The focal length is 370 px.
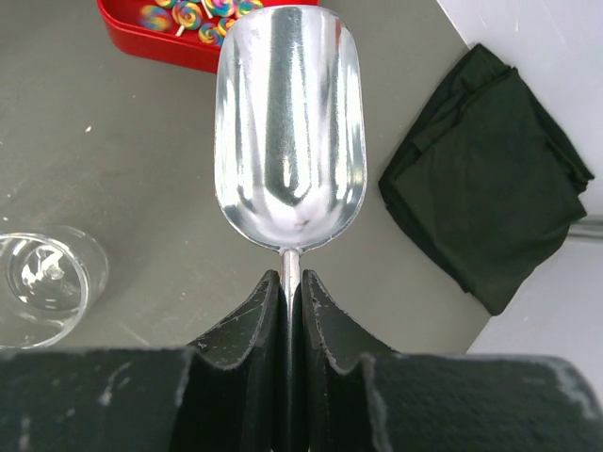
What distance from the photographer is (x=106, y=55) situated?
34.1 centimetres

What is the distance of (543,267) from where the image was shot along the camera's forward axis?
1.831 ft

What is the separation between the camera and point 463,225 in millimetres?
440

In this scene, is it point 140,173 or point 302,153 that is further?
point 140,173

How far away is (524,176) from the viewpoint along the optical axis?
0.462 metres

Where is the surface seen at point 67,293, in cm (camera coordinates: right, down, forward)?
(-22.0, 6.0, 34.3)

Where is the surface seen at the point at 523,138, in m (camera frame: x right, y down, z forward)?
(0.277, -0.113, 0.457)

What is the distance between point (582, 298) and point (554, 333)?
63 millimetres

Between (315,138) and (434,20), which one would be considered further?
(434,20)

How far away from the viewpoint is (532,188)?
46.6cm

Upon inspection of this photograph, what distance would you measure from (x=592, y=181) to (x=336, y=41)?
0.523 meters

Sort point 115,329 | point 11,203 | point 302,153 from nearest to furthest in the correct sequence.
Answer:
point 302,153 → point 11,203 → point 115,329

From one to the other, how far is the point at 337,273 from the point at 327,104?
1.048 ft

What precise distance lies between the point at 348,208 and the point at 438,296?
0.398 metres

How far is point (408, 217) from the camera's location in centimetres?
42.3

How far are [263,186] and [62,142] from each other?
0.300m

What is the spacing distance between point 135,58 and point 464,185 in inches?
14.93

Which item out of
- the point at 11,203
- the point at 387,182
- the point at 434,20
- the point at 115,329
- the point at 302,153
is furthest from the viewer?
the point at 434,20

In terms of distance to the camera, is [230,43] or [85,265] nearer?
[230,43]

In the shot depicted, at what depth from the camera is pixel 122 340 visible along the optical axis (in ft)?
1.191

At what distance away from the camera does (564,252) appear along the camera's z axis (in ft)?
1.805

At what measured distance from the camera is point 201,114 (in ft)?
1.221

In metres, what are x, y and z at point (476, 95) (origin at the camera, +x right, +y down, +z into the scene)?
(0.211, -0.161, 0.441)
